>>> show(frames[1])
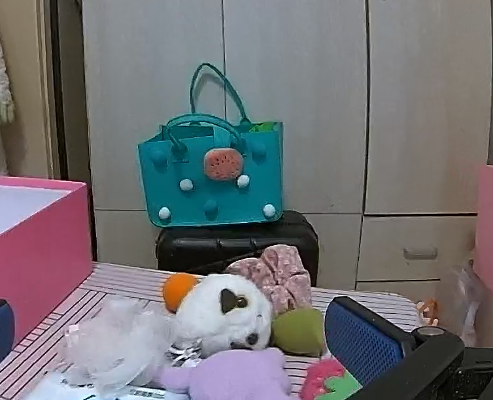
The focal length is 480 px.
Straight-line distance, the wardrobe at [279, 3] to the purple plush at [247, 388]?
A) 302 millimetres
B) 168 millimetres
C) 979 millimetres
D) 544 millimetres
C
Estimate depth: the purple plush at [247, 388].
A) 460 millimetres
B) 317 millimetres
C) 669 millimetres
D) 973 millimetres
B
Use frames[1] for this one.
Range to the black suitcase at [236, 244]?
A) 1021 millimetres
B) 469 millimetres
A
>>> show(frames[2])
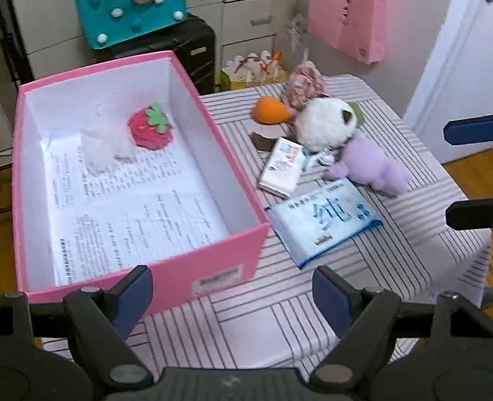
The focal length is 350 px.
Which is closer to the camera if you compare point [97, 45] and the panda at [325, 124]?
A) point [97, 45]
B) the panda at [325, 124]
B
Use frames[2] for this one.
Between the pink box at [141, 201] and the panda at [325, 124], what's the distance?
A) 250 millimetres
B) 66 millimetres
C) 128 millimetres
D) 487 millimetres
A
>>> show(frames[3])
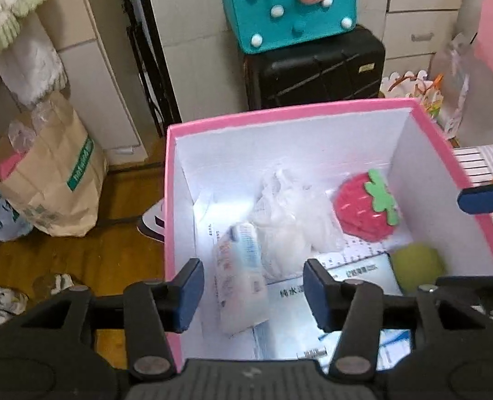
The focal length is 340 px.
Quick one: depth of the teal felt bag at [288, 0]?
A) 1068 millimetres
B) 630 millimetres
B
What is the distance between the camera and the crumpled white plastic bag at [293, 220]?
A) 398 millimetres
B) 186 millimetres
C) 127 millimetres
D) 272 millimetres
D
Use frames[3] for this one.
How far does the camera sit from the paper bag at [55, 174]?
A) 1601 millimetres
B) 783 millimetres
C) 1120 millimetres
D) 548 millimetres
B
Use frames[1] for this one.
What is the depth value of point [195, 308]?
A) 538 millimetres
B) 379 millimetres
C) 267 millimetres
B
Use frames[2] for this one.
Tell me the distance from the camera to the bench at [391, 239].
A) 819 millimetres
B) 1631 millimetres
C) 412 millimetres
C
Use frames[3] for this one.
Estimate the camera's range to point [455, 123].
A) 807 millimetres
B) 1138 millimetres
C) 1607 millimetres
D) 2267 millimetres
B
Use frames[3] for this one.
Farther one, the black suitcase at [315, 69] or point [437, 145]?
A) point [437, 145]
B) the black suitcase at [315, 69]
B
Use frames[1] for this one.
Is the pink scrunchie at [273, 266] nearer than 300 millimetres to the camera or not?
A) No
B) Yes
A
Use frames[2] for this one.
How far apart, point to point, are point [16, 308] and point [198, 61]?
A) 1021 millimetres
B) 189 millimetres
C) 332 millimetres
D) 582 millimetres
A
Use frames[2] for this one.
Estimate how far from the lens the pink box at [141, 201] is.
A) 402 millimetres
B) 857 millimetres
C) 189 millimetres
A
